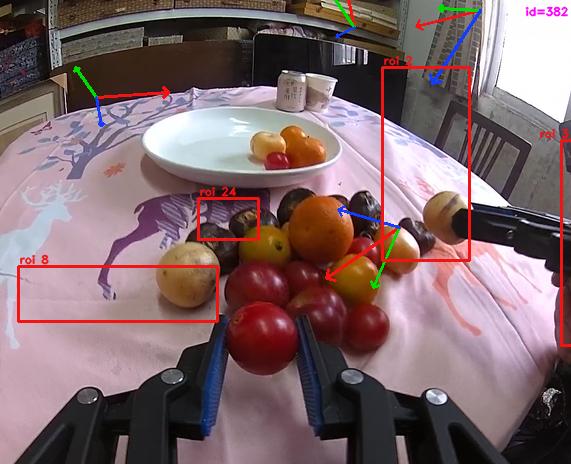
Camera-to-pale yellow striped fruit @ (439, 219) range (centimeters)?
Approx. 16.0 centimetres.
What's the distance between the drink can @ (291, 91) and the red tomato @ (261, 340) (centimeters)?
Approx. 57.5 centimetres.
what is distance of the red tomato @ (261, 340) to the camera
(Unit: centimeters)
Approx. 9.6 centimetres.
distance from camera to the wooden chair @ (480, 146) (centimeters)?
Approx. 80.0 centimetres.
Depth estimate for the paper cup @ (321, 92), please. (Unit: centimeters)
Approx. 57.4 centimetres.
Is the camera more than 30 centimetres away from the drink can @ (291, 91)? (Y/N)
Y.
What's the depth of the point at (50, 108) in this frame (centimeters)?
Approx. 79.9 centimetres.
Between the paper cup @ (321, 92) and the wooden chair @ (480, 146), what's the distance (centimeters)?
Approx. 65.9 centimetres.
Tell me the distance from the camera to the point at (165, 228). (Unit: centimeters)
Approx. 23.5 centimetres.
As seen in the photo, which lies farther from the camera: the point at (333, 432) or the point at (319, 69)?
The point at (319, 69).
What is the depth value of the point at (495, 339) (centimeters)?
Approx. 16.8 centimetres.
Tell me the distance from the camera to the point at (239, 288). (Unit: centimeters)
Approx. 15.8 centimetres.
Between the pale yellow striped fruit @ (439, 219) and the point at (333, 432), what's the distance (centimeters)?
Approx. 14.4 centimetres.
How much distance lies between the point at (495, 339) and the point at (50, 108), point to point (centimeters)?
Approx. 146.1 centimetres.
